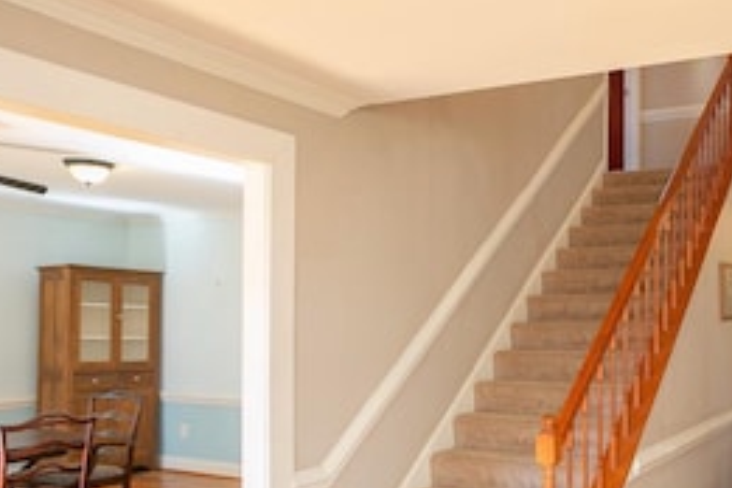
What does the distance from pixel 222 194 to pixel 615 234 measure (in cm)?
319

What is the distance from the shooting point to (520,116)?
17.4ft

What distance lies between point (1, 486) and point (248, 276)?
1816mm

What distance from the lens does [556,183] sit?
5650 millimetres

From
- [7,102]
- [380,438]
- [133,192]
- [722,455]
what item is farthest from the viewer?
[133,192]

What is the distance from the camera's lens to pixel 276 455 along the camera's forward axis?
347 centimetres

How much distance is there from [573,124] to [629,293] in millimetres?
2634

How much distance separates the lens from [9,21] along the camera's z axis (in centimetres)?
282

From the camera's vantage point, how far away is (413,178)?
14.2 feet

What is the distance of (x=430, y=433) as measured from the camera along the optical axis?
4301 millimetres

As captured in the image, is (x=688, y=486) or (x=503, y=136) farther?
(x=503, y=136)

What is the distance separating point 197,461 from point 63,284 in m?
1.93

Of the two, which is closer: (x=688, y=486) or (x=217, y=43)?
(x=217, y=43)

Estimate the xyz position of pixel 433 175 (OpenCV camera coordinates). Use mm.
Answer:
(393, -361, 4474)

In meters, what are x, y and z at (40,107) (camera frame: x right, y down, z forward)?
(-0.95, -0.40, 2.89)

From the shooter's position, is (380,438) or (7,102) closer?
(7,102)

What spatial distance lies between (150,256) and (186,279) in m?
0.49

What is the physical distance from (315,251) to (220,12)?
3.68 feet

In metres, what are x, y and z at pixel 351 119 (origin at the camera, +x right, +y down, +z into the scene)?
(-0.02, -0.57, 3.98)

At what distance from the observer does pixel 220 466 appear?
783 cm

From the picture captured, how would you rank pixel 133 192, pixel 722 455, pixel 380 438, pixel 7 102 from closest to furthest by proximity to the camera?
pixel 7 102, pixel 380 438, pixel 722 455, pixel 133 192

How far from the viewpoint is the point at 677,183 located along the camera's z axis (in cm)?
438

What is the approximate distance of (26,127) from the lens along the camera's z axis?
4.93 meters
